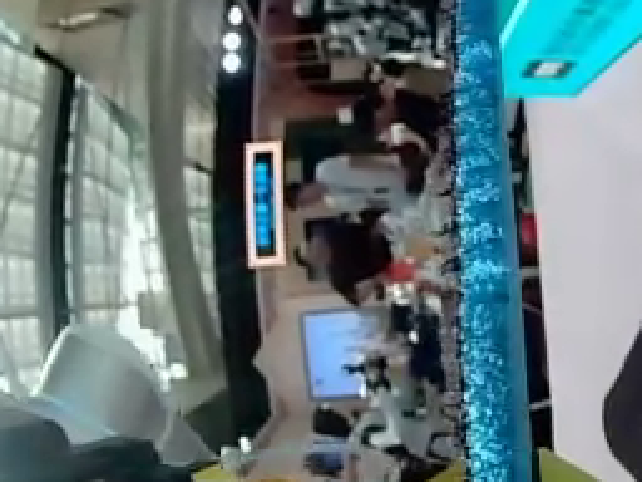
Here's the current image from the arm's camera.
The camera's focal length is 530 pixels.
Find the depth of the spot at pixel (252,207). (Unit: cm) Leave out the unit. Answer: 636
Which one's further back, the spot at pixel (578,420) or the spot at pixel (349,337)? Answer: spot at pixel (349,337)
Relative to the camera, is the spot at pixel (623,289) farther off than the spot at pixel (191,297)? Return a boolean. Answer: False
